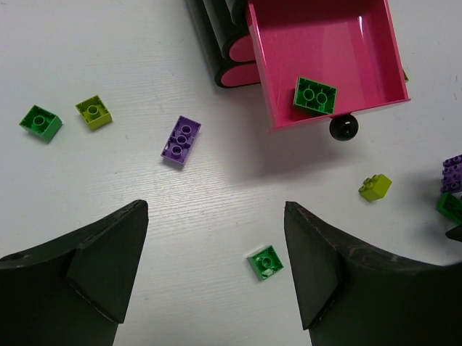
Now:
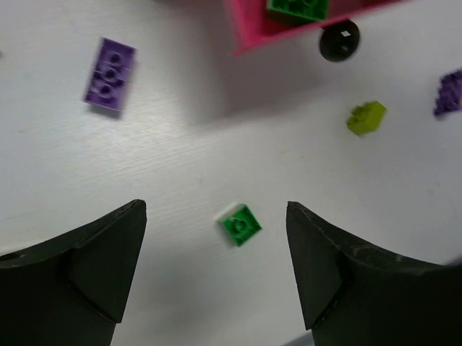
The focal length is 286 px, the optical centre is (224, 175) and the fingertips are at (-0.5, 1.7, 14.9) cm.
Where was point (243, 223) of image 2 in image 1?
[268, 260]
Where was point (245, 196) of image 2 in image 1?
[271, 239]
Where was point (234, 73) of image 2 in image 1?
[269, 146]
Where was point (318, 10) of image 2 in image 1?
[328, 107]
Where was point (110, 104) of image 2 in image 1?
[178, 160]
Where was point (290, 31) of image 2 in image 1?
[309, 119]
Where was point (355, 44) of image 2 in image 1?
[355, 130]
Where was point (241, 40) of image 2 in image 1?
[274, 123]
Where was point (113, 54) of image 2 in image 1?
[186, 126]
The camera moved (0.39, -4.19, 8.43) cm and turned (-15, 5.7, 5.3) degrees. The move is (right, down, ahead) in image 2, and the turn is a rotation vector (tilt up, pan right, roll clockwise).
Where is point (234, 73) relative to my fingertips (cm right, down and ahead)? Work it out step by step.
Same point in image 1: (269, 146)
Lens distortion: small
With the camera's turn undone = (269, 146) rotated by (15, -5.7, -5.3) degrees = (235, 64)
Parallax in y = 64 - 73 = -9 px, too small to triangulate
Depth by eye ≈ 31.8 cm
Right of the camera = (x - centre x) · depth / focal length = (234 - 224) · 31.8 / 286 = 1.1 cm
Down from the camera = (y - centre y) · depth / focal length = (73 - 175) · 31.8 / 286 = -11.3 cm
From the fingertips = (right, down, depth) - fingertips = (1.1, -11.3, 31.8) - (-0.5, 1.7, 14.9) = (1.6, -13.0, 16.9) cm
If I closed now, would that point be between the fingertips? no
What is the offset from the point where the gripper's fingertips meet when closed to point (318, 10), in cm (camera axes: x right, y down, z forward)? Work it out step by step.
Same point in image 1: (328, 107)
Lens distortion: small
With the camera's turn undone = (328, 107) rotated by (15, -5.7, -5.3) degrees = (295, 15)
Parallax in x = 295 - 318 = -23 px
Pixels from centre = 295 - 224 = 71 px
Depth = (focal length · move right - pixels from centre · move ahead) / parallax = (286 · 0.39 - 71 · 8.43) / (-23) = (111.54 - 598.53) / (-23) = -486.99 / (-23) = 21.2 cm
Right of the camera ≈ 7.0 cm
Down from the camera ≈ -12.4 cm
From the fingertips = (right, down, depth) - fingertips = (7.0, -12.4, 21.2) - (-0.5, 1.7, 14.9) = (7.5, -14.1, 6.3) cm
If I closed now, would that point be between the fingertips? no
